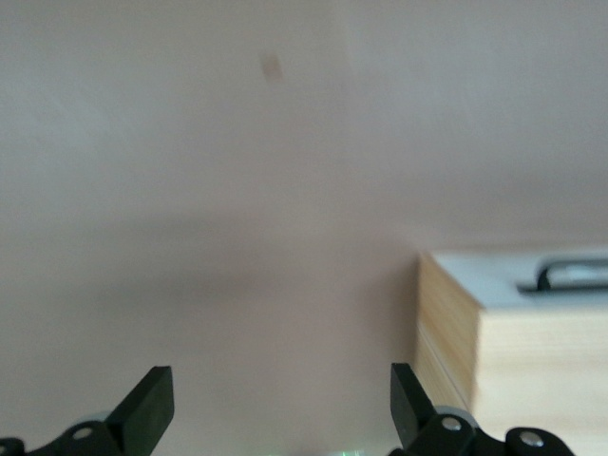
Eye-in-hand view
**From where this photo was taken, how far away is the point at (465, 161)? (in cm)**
52.1 centimeters

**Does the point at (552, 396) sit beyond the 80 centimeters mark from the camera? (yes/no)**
No

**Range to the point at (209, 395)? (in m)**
0.624 meters

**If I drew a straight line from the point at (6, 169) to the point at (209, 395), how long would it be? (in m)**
0.465 meters

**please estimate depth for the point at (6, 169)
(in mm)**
522 millimeters

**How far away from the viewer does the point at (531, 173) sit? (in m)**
0.525 meters

